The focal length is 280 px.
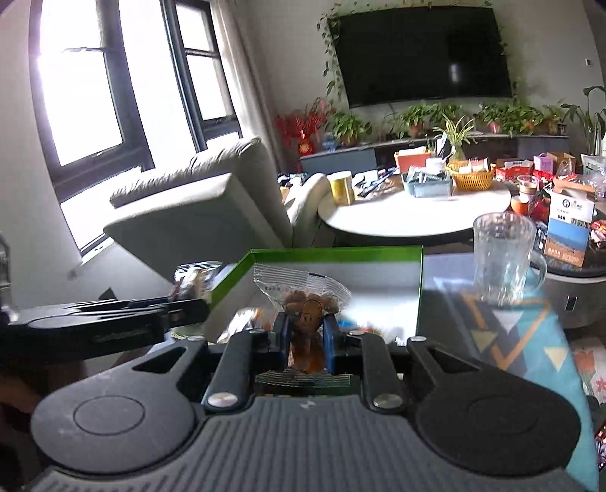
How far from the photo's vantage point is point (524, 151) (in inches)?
71.78

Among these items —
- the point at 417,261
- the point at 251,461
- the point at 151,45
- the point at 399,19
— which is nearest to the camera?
the point at 251,461

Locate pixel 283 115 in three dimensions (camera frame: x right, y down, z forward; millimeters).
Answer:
(-213, -1312, 2490)

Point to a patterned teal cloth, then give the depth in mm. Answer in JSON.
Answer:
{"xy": [530, 333], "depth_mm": 242}

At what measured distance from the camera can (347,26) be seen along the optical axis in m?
1.896

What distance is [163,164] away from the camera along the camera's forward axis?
1.576 m

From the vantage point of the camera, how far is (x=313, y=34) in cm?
201.9

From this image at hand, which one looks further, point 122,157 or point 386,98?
point 386,98

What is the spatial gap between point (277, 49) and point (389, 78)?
1.095 metres

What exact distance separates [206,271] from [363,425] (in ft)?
0.676

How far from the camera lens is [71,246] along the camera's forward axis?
0.868m

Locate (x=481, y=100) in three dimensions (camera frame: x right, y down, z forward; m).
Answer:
(1.589, -1.374, 1.911)

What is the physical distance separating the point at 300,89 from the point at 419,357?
2.753 meters

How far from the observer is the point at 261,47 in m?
2.187

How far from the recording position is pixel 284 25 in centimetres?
203.2

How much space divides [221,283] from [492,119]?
101.23 inches

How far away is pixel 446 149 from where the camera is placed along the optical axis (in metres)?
1.143

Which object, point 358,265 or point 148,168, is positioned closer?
point 358,265
